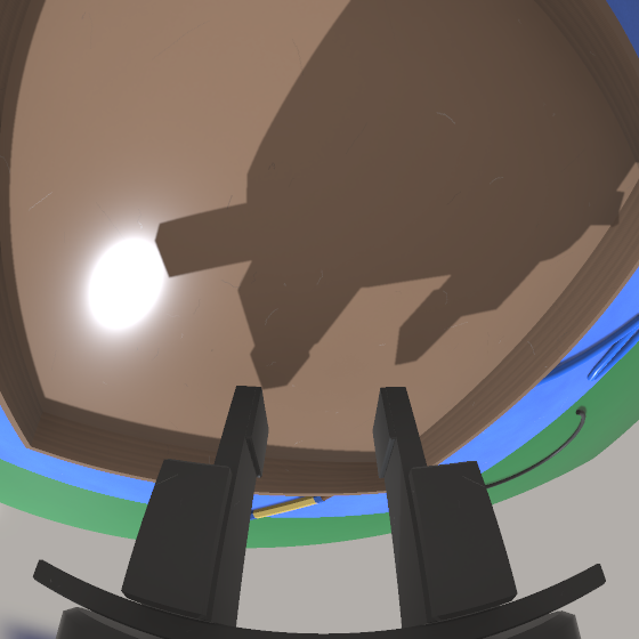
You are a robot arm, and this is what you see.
Input: What's the camera's distance to pixel (x=312, y=466) in cm?
Output: 14.3
Input: Would you say the pencil at (x=286, y=507) or pixel (x=571, y=223) is farther from the camera?
Output: pencil at (x=286, y=507)
Input: Please tell me the depth of the tray at (x=302, y=220) as seen from the camera. [cm]
Output: 6.5
Input: Compared with pixel (x=539, y=378), is pixel (x=419, y=207) closer to the camera?
Output: yes
Input: Estimate the real-world distance between the pencil at (x=286, y=507) and the tray at (x=302, y=220). [cm]
Output: 19.8
Input: How far back from the lens is pixel (x=389, y=282) in cm?
Output: 8.0
Input: 20 cm — is pixel (x=439, y=268) closer than that to the camera?
Output: yes
